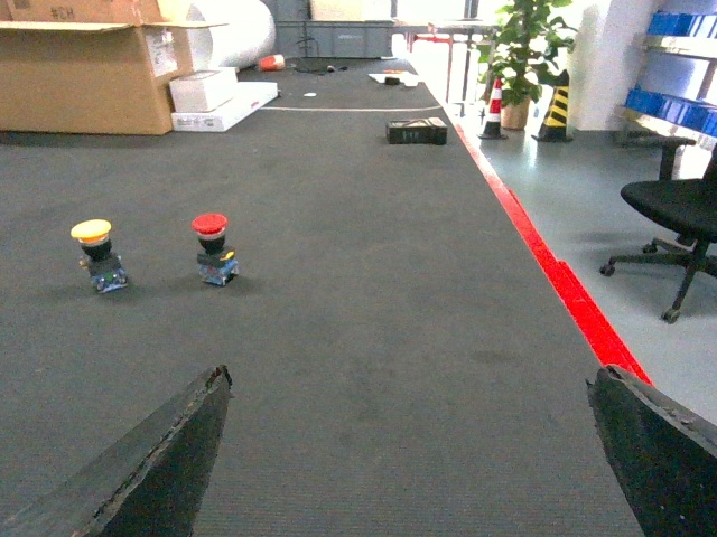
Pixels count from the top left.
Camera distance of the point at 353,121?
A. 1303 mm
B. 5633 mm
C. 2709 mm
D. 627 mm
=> A
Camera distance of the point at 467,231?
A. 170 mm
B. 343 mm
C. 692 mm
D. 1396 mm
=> C
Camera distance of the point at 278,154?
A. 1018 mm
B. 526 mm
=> A
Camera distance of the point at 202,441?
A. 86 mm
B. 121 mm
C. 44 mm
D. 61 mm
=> A
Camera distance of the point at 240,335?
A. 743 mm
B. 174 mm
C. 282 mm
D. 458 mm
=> D
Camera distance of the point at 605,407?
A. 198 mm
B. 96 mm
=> B
